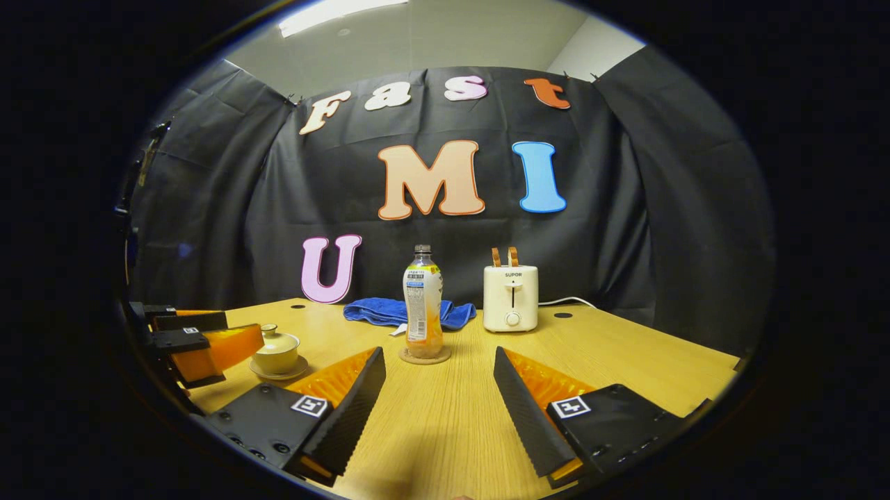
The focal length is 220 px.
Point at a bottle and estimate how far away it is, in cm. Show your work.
Position in the image: (421, 282)
Endpoints: (405, 301), (441, 301)
Apparent span = 441 - 405 = 36 px
Real span ≈ 5.8 cm
Depth = focal length × real span / apparent span = 220 × 5.8 / 36 = 35.4 cm
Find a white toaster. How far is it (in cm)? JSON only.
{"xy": [508, 280], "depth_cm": 46.9}
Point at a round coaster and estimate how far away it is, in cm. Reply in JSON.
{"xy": [406, 356], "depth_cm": 36.6}
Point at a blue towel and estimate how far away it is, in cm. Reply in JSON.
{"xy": [381, 311], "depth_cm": 59.8}
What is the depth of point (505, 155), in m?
0.706
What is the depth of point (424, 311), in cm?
35.1
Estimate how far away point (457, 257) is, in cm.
75.1
